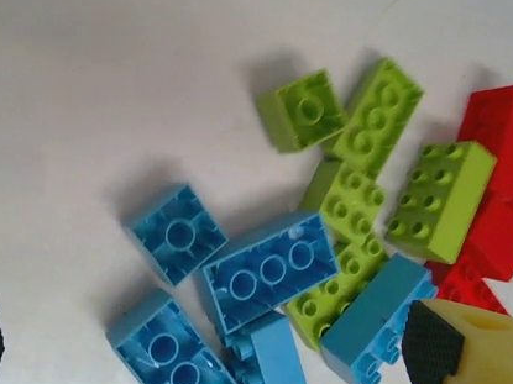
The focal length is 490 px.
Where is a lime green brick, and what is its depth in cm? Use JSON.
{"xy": [430, 221], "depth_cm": 24.7}
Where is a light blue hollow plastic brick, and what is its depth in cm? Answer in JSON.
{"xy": [156, 341], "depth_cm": 20.2}
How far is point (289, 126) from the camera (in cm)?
22.4
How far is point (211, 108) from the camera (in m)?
0.236
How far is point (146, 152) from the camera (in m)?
0.223
